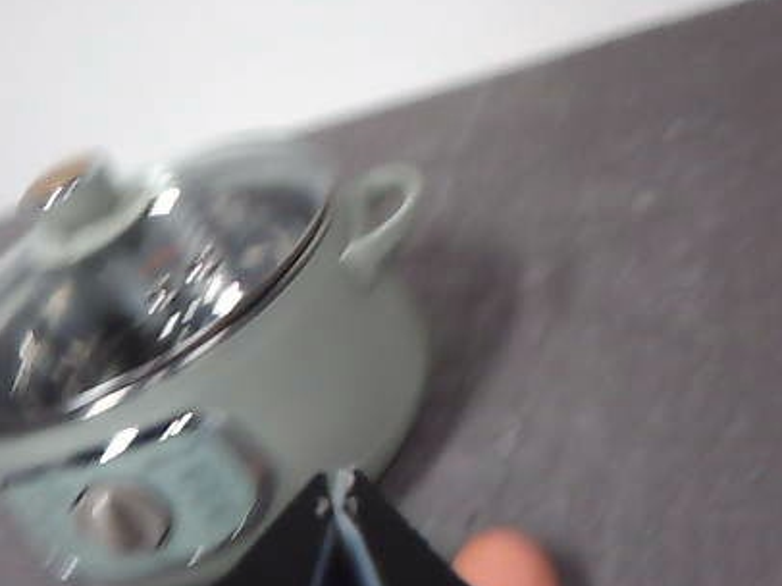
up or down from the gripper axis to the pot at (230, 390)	Down.
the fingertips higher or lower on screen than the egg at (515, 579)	Higher.
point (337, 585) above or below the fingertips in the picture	Below.
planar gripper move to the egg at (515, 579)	Right by 7 cm / down by 14 cm.
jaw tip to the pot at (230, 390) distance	23 cm.
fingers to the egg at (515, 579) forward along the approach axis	16 cm.
